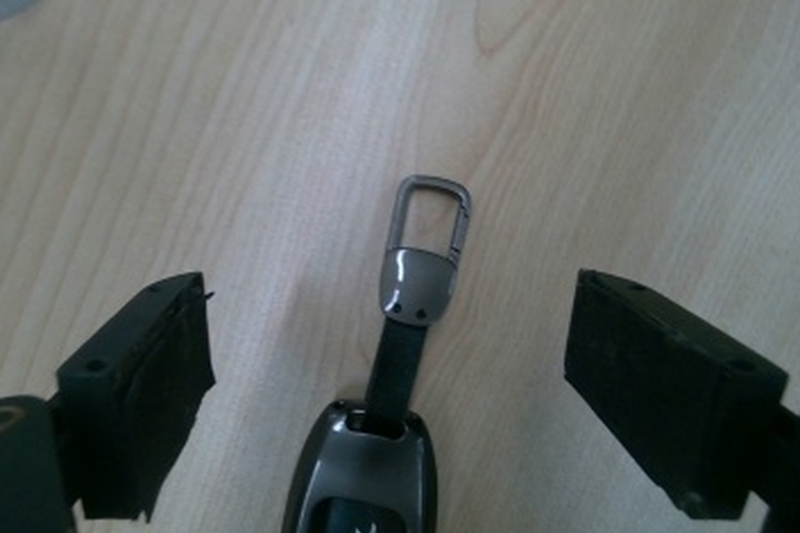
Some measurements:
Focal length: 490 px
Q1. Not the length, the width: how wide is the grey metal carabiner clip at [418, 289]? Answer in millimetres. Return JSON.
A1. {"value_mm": 21}

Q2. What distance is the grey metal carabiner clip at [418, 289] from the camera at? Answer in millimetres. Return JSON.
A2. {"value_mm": 137}

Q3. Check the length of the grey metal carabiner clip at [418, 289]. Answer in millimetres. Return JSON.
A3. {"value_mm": 44}

